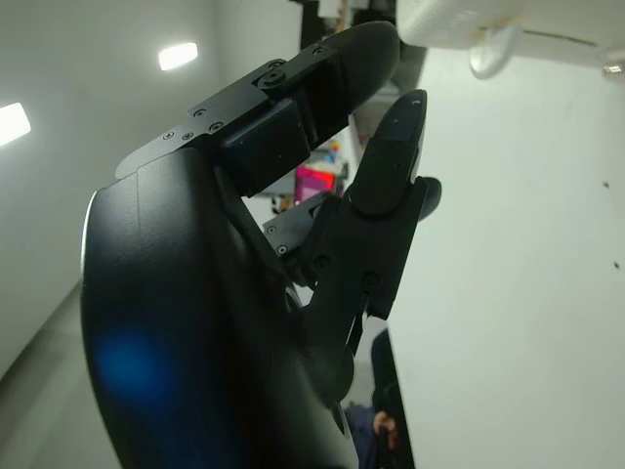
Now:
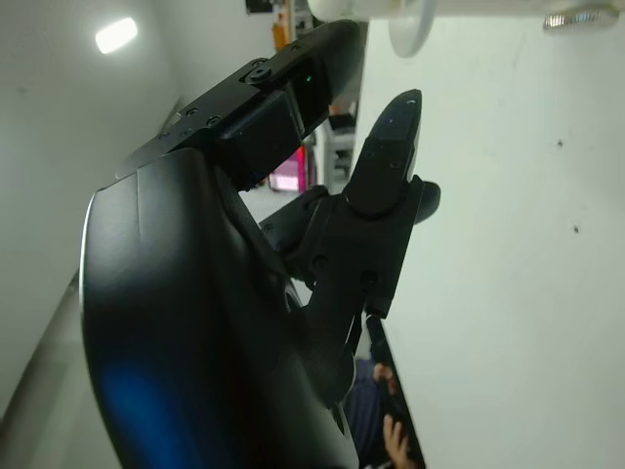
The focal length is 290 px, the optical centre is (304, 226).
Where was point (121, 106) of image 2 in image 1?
[169, 119]
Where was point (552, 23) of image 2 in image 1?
[611, 71]
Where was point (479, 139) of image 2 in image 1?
[524, 178]
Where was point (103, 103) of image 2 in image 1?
[153, 113]
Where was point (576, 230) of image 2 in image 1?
[616, 266]
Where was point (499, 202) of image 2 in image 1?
[539, 239]
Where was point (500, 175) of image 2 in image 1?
[543, 213]
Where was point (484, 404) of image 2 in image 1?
[502, 449]
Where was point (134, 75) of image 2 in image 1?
[186, 94]
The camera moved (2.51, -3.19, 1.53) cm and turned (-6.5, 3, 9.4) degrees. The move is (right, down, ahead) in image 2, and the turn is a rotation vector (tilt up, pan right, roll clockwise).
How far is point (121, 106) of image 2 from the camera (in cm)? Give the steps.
Same point in image 1: (169, 119)
Lens distortion: small
With the camera's turn undone = (169, 119) rotated by (6.5, -3, -9.4) degrees = (123, 103)
Disparity in y = 103 - 106 = -3 px, too small to triangulate
Depth by eye ~ 317.7 cm
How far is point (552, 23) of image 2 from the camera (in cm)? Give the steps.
Same point in image 1: (611, 71)
Lens distortion: too large to triangulate
Depth by eye ~ 13.2 cm
